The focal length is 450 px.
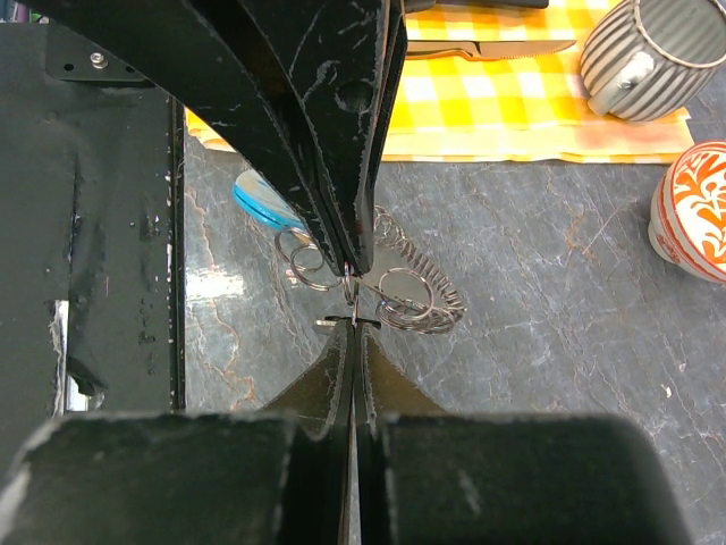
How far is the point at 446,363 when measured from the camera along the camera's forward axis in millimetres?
310

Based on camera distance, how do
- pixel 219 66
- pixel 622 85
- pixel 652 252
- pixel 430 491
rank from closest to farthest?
1. pixel 430 491
2. pixel 219 66
3. pixel 622 85
4. pixel 652 252

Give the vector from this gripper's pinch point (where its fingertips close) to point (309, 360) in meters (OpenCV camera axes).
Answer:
(-0.032, 0.037, 0.145)

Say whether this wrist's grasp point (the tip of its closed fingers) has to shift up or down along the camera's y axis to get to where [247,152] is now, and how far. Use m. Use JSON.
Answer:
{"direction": "up", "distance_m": 0.048}

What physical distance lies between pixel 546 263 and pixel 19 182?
1.239 feet

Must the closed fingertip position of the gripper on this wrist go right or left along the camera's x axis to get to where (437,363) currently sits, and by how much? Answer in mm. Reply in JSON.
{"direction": "right", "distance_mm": 55}

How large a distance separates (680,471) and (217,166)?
0.40 m

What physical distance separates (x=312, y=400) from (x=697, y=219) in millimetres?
412

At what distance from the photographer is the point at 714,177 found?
360 millimetres

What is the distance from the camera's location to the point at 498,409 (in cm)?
30.8

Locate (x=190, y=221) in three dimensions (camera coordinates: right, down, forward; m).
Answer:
(-0.118, -0.036, 0.305)

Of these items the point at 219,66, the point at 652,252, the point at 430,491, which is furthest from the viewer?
the point at 652,252

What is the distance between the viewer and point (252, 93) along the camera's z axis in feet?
0.27

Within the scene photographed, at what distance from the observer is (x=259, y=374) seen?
0.29 metres

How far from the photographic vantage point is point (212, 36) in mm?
67

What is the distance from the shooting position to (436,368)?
309mm

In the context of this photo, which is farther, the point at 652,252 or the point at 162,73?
the point at 652,252

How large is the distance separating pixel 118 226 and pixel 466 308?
247mm

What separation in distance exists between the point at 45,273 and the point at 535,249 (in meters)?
0.34

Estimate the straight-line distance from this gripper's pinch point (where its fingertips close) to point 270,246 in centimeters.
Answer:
17.7

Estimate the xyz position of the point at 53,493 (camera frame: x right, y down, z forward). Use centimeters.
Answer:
(-2.2, 1.5, 3.1)

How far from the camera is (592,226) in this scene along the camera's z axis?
0.37 m

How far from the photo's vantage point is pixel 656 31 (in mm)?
373

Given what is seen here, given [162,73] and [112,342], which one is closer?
[162,73]

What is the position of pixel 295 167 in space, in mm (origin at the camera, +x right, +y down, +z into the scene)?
(-15, -25, 105)

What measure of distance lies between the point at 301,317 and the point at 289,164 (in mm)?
206

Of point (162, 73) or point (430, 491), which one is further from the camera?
point (162, 73)
